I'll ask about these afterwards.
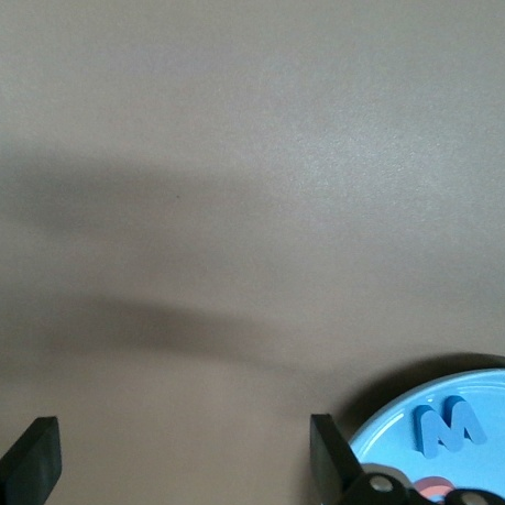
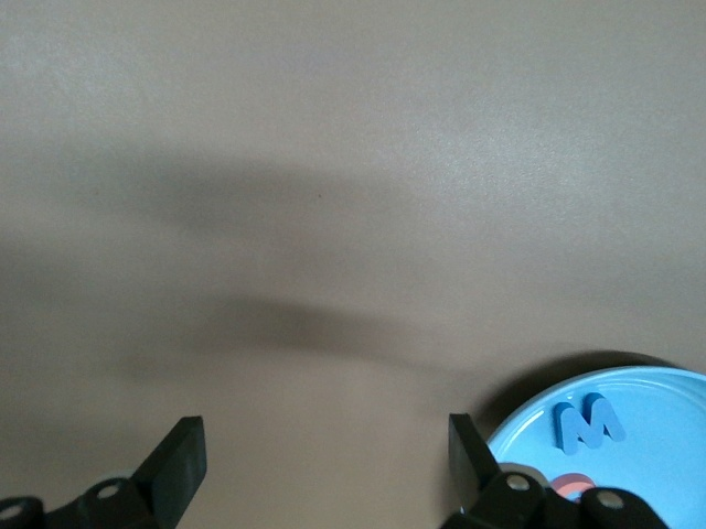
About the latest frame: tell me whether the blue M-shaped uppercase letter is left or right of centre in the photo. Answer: right
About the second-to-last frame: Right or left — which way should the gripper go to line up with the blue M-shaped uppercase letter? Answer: right
